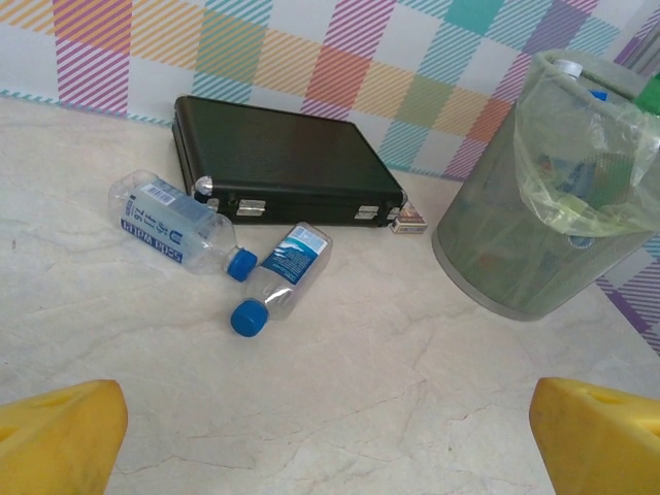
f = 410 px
Q1. In centimeters, what is the displacement from the camera's optical center to the bottle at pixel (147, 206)? Use the axes x right, y down, z forward.
A1. (-17.3, -4.1, 39.7)

